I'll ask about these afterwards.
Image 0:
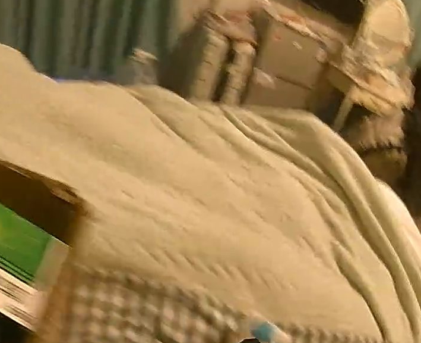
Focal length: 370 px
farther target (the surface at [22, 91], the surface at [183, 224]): the surface at [22, 91]
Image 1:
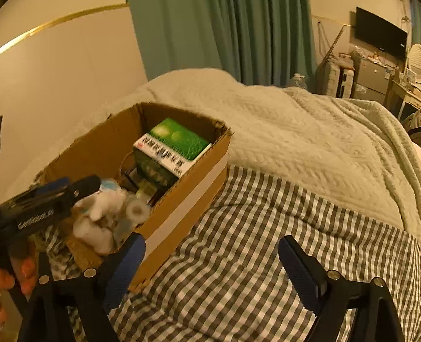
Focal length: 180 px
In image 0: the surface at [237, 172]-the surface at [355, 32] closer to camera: the surface at [237, 172]
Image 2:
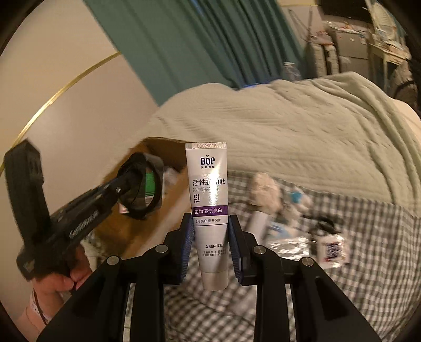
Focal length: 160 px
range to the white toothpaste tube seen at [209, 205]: 11 cm
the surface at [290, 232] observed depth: 25 cm
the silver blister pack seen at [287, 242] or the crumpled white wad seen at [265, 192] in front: the silver blister pack
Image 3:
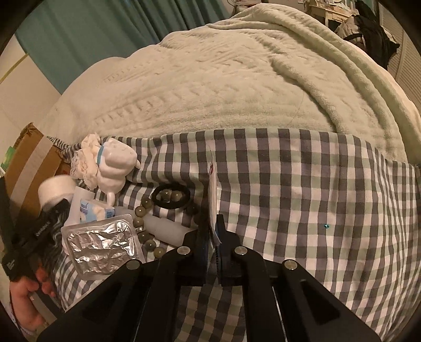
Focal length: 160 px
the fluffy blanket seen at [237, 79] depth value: 17 cm
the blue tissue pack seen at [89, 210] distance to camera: 14 cm
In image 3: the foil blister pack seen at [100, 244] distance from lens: 13 cm
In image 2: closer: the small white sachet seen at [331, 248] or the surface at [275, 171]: the small white sachet seen at [331, 248]
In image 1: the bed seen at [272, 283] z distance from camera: 22 cm
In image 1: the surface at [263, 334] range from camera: 16 cm
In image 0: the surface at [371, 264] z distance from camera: 54 cm
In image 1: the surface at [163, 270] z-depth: 25 cm
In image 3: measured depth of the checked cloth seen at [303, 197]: 12 cm
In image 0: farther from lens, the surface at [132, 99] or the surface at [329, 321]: the surface at [132, 99]
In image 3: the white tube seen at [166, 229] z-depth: 15 cm
